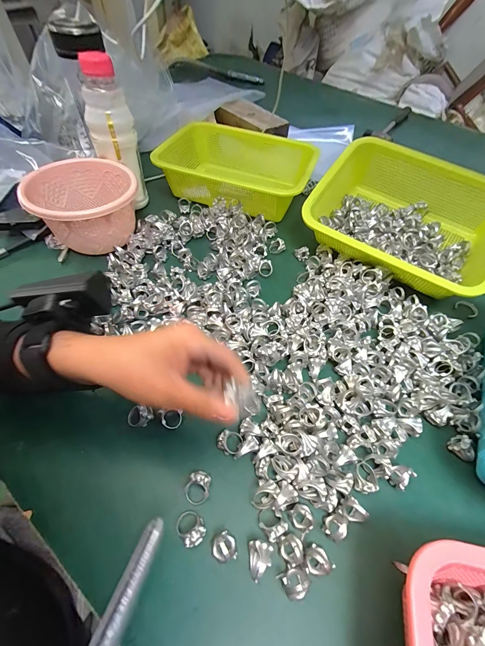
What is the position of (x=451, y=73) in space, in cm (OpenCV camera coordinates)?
(104.1, -123.4, 147.1)

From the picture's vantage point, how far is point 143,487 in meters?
0.257

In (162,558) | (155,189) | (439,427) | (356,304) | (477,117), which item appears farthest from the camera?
(477,117)

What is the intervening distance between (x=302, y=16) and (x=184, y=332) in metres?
2.084

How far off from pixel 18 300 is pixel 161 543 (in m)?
0.229

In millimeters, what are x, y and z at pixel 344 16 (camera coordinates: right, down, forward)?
(496, -1479, 1458)

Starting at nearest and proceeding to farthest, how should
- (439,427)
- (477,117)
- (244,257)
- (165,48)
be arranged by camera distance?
(439,427) → (244,257) → (477,117) → (165,48)

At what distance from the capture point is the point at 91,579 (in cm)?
21.0

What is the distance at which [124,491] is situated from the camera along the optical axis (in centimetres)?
25.3

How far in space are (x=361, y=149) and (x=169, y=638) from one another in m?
0.609

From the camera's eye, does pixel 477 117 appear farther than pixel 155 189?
Yes

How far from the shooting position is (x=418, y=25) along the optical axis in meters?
1.262

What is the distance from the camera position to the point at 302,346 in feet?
1.136

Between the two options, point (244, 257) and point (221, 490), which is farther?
point (244, 257)

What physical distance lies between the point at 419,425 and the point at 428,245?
0.297m

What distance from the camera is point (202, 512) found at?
0.807 feet

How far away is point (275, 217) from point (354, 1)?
1.663m

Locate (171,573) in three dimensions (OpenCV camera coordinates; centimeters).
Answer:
(-5.7, 20.5, 22.1)

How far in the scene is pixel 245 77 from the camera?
951mm

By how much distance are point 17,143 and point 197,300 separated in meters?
0.480

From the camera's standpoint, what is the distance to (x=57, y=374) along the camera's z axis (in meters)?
0.202

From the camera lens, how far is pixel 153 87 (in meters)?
0.583

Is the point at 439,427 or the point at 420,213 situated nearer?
the point at 439,427
